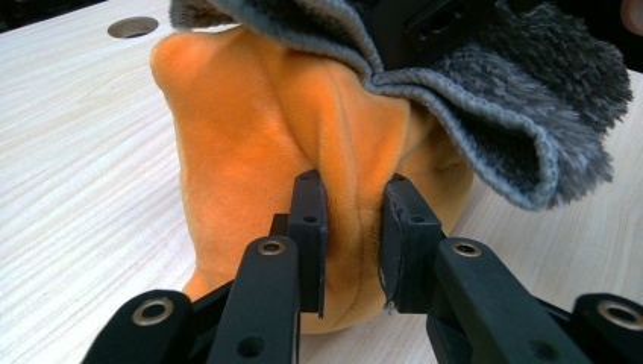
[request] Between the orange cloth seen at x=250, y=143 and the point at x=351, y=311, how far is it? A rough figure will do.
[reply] 7cm
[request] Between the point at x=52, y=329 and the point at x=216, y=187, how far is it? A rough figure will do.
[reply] 11cm
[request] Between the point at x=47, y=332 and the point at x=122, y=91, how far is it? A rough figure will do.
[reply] 19cm
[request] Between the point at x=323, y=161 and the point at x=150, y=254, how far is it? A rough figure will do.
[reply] 13cm
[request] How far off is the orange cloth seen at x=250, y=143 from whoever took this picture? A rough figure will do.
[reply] 12cm
